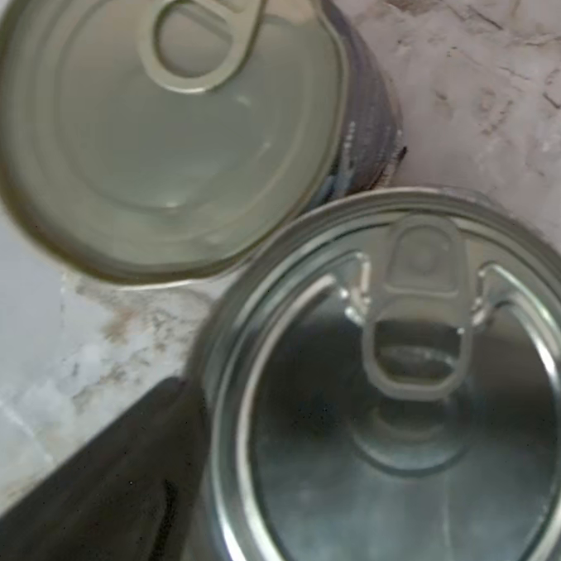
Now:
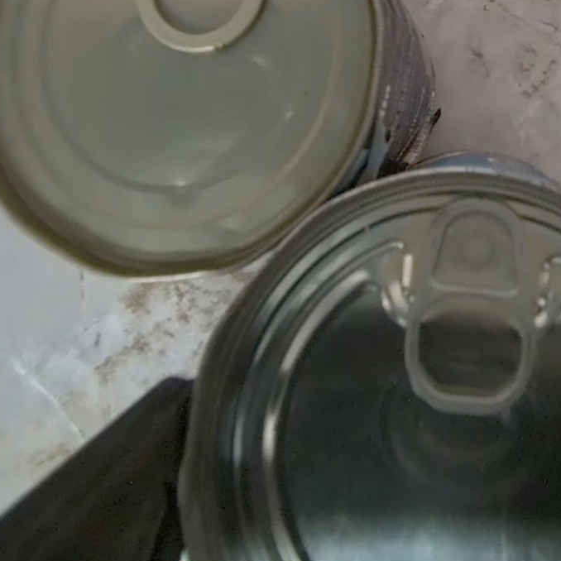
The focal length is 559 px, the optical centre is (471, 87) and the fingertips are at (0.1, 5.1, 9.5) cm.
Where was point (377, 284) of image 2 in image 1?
[339, 289]
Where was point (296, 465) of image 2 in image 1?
[266, 449]
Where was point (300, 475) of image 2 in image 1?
[269, 458]
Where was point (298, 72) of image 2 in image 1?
[276, 109]
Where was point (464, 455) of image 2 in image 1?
[411, 439]
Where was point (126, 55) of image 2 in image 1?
[128, 95]
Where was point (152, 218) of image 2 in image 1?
[146, 235]
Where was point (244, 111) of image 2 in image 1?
[229, 143]
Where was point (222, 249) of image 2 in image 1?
[206, 261]
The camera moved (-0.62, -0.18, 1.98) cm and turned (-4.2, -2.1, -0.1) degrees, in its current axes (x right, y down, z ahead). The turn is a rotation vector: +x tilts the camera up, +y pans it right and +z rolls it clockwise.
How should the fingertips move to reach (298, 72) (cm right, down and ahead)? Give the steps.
Match in image 1: (276, 109)
Lens distortion: small
With the camera's turn undone = (276, 109) rotated by (4.2, 2.1, 0.1) degrees = (299, 68)
Shift in y = 68 - 72 = -4 px, too small to triangulate
Estimated depth ≈ 9.5 cm
Right of the camera = (x - centre x) * depth / focal length = (298 - 471) * 9.5 / 559 = -2.9 cm
Down from the camera = (y - centre y) * depth / focal length = (72 - 87) * 9.5 / 559 = -0.3 cm
Offset = (right, down, depth) - fingertips = (-2.9, -0.3, 9.5) - (0.1, 5.1, 9.5) = (-3.0, -5.4, 0.0) cm
Is that point where the fingertips would close? no
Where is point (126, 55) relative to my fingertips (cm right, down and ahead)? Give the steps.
Match in image 1: (128, 95)
Lens distortion: small
With the camera's turn undone = (128, 95) rotated by (4.2, 2.1, 0.1) degrees = (155, 54)
Shift in x = 155 - 126 = 29 px
Pixels from centre = 155 - 471 = -316 px
Depth = (focal length * move right - pixels from centre * move ahead) / shift = (559 * (-0.62) - (-316) * 1.98) / 29 = (-346.58 - (-625.68)) / 29 = 279.1 / 29 = 9.6 cm
Right of the camera = (x - centre x) * depth / focal length = (126 - 471) * 9.6 / 559 = -5.9 cm
Down from the camera = (y - centre y) * depth / focal length = (55 - 87) * 9.6 / 559 = -0.5 cm
Offset = (right, down, depth) - fingertips = (-5.9, -0.5, 9.6) - (0.1, 5.1, 9.5) = (-6.0, -5.6, 0.1) cm
Is that point where the fingertips would close? no
